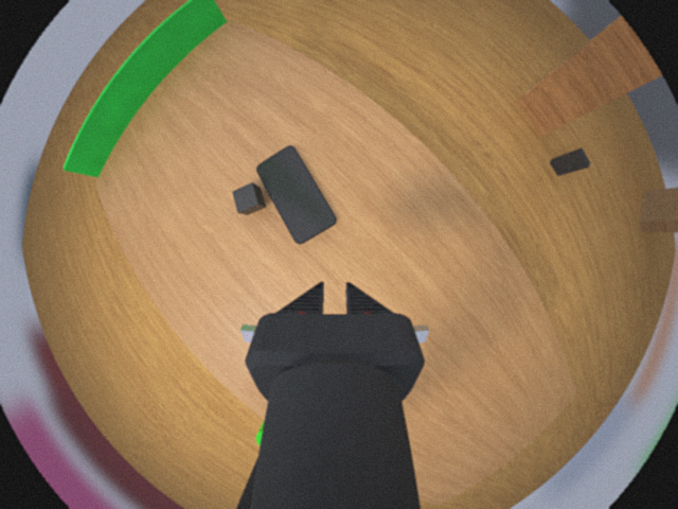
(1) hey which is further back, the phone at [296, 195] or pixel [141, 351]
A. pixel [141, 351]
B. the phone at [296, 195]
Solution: A.
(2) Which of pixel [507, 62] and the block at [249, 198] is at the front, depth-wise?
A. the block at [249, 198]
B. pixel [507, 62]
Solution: A.
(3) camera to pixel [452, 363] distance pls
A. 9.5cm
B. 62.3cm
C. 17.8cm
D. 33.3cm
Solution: D.
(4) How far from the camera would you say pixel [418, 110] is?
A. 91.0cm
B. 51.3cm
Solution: A.
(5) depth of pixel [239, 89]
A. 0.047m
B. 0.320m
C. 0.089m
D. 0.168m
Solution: B.
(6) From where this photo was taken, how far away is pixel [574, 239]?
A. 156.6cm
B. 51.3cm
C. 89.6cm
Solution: C.
